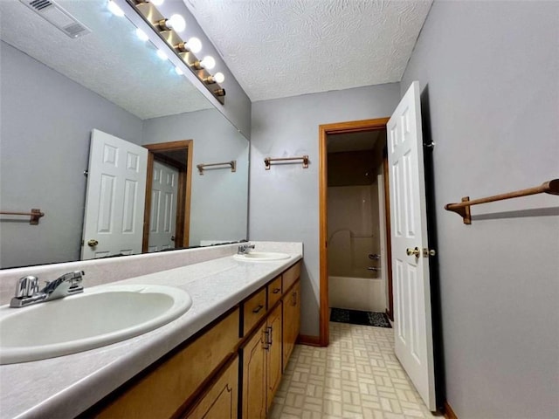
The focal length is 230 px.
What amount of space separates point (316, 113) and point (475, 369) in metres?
2.11

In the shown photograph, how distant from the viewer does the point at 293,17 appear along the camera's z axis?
146 centimetres

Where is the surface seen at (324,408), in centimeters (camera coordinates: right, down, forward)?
(25, 112, 129)

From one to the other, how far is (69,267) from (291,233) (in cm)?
163

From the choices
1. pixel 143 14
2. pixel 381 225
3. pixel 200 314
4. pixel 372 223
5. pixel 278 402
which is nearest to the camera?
pixel 200 314

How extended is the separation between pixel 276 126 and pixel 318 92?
514mm

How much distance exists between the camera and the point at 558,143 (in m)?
0.64

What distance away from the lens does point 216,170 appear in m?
1.88

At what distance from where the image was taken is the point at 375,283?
2842mm

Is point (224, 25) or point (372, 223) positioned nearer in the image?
point (224, 25)

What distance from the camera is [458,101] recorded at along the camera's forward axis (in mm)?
1134

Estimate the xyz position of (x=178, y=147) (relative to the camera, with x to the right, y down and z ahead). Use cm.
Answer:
(-63, -38, 144)

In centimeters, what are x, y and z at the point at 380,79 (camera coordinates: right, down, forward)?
(90, -115, 205)

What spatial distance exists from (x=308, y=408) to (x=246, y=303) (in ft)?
2.91

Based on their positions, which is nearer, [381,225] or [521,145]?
[521,145]

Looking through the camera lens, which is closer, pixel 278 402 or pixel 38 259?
pixel 38 259

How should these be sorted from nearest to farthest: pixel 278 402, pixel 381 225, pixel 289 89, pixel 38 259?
pixel 38 259, pixel 278 402, pixel 289 89, pixel 381 225

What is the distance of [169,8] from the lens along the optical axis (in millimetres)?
1287

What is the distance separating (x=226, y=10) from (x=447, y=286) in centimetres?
208

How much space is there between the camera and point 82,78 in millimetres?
875

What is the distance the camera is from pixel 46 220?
30.4 inches

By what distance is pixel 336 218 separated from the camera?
382 centimetres

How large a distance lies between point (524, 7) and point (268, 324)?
60.8 inches
